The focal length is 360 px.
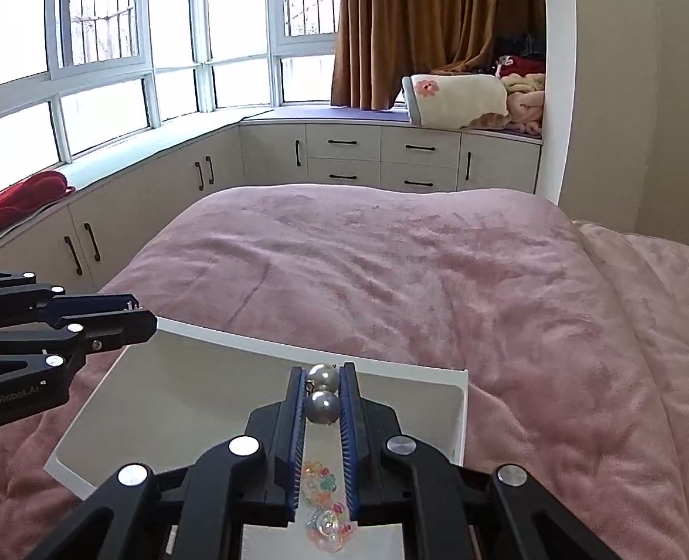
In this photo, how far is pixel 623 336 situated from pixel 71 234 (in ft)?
4.074

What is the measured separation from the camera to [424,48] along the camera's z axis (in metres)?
1.663

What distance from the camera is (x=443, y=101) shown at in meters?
1.340

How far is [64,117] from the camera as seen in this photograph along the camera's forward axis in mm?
1184

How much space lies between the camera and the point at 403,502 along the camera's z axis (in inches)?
2.62

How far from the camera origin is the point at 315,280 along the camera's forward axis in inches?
20.35

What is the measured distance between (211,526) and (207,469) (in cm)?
1.6

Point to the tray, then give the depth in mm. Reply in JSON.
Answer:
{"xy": [459, 392], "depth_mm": 248}

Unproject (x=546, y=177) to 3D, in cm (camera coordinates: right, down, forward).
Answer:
(85.1, -42.9, 130.1)

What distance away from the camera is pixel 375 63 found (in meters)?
1.658

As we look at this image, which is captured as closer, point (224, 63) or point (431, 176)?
point (431, 176)

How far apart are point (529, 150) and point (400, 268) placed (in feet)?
4.078

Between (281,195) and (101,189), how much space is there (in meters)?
0.649

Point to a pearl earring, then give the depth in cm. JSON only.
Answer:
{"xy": [322, 392], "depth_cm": 11.2}

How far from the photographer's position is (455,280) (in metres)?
0.500

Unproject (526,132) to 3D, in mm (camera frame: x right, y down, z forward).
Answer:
(825, -659, 1380)

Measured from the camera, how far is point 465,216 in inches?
24.26

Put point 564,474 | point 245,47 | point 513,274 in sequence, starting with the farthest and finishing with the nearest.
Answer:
point 245,47
point 513,274
point 564,474

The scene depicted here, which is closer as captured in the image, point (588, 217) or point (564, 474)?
point (564, 474)
